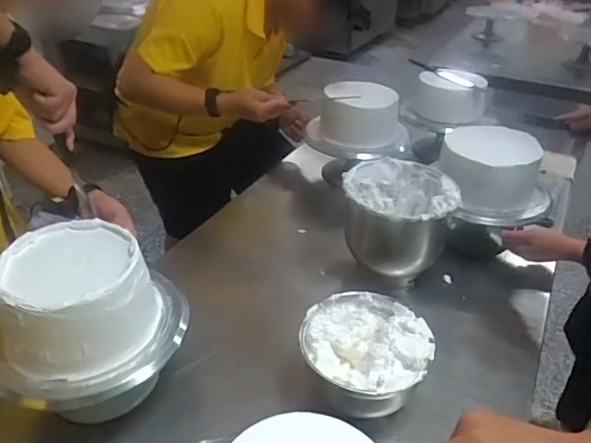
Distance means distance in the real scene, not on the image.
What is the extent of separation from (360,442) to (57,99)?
1.943 feet

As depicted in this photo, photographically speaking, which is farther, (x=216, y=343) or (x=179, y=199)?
(x=179, y=199)

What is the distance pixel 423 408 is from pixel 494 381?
0.142m

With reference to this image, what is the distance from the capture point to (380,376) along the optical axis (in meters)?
0.730

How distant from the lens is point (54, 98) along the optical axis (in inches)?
27.52

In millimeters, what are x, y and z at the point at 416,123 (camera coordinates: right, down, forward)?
(337, -274, 1399)

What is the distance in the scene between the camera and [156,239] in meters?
2.291

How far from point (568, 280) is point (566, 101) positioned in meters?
0.792

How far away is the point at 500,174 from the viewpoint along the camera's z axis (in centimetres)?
105.1

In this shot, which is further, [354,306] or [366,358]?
[354,306]

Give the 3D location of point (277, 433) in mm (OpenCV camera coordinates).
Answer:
(-19, 226, 537)

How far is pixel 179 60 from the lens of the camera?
1120 mm

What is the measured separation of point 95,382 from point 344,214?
0.801m

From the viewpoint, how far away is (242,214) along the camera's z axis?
1286 mm

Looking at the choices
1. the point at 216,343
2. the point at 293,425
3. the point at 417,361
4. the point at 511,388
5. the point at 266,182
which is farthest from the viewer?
the point at 266,182

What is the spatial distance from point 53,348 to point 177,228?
3.382ft

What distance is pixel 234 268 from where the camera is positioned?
123.2 centimetres

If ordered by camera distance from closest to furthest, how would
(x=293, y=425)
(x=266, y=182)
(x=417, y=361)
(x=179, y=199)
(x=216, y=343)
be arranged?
(x=293, y=425)
(x=417, y=361)
(x=216, y=343)
(x=266, y=182)
(x=179, y=199)

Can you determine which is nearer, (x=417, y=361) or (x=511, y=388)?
(x=417, y=361)

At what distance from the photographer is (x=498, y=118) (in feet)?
4.099

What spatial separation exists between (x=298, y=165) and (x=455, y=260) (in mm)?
516

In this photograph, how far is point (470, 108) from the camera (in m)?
1.386

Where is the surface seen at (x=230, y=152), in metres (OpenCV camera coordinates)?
(-0.191, -0.204, 1.495)
